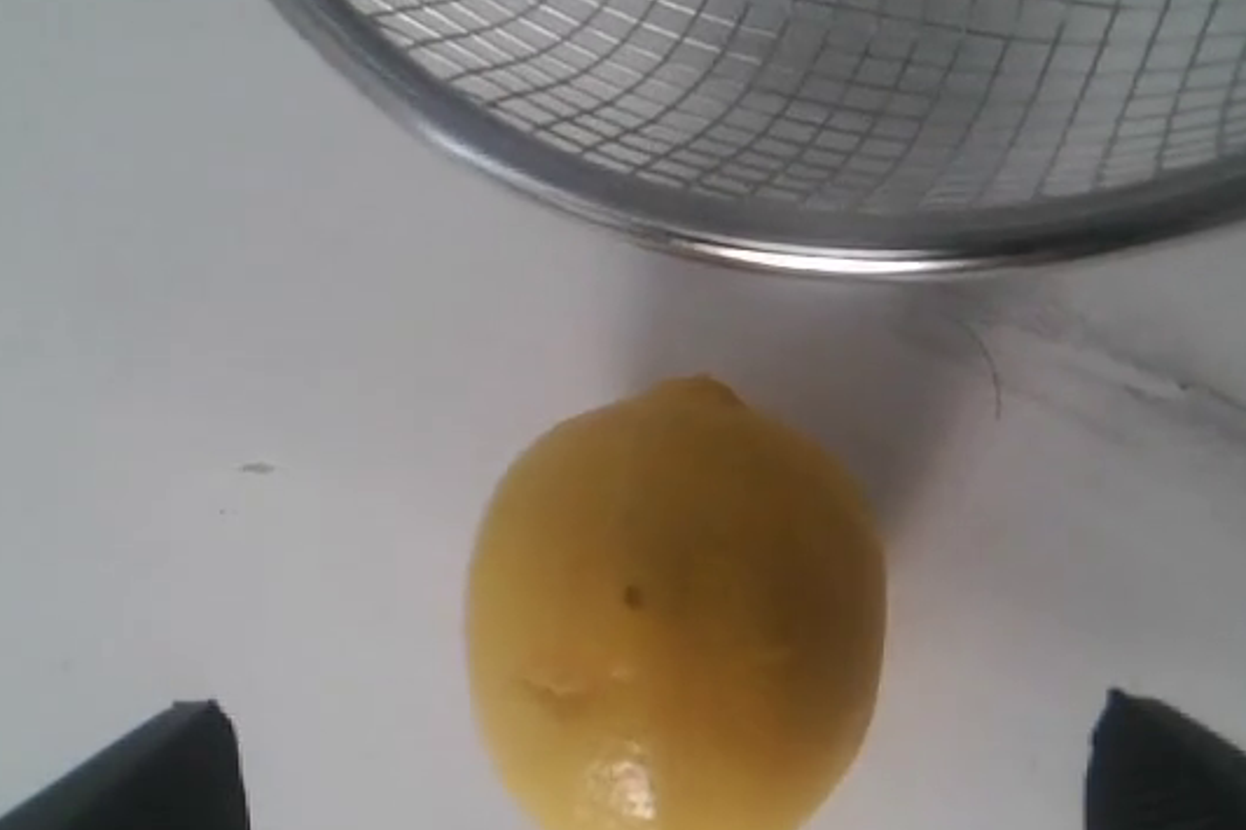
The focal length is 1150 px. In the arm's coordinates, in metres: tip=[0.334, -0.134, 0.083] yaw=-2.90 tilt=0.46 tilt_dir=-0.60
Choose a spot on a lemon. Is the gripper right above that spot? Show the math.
Lemon: at (676, 625)
Going straight down, the gripper lands at: (709, 743)
Offset right in the picture ≈ -0.004 m
Offset up in the picture ≈ 0.013 m
Picture right, in the arm's axes = (cos(yaw), sin(yaw)) = (cos(-2.90), sin(-2.90)) = (-0.971, -0.239)
Picture up, in the arm's axes = (-sin(yaw), cos(yaw)) = (0.239, -0.971)
Move = offset right × picture right + offset up × picture up = -0.004 × (-0.971, -0.239) + 0.013 × (0.239, -0.971) = (0.007, -0.012) m
New position = tip + move = (0.334, -0.134) + (0.007, -0.012) = (0.341, -0.146) m
Length of the move = √(0.007² + (-0.012)²) = 0.014 m
Lined up (within 0.02 m)? 0.014 < 0.02, so yes
